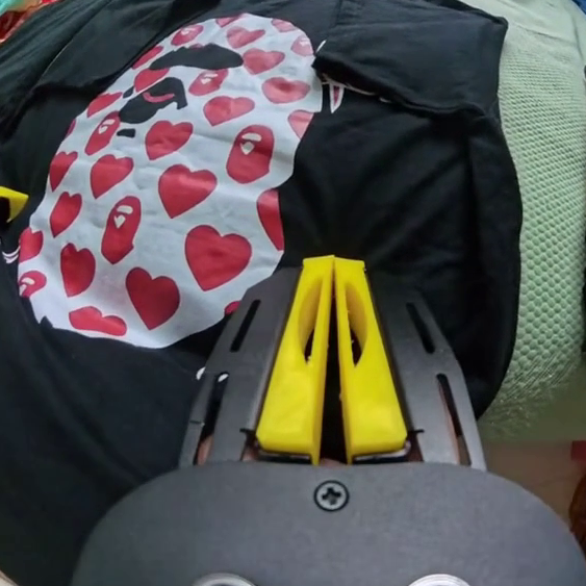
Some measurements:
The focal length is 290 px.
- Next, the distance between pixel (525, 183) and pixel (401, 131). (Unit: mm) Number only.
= 105
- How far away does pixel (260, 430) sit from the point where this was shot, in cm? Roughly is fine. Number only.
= 7
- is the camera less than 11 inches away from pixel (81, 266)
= yes
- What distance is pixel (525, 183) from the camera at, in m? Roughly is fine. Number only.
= 0.16
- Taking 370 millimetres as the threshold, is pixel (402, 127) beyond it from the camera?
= no
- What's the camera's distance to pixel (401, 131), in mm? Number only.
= 172
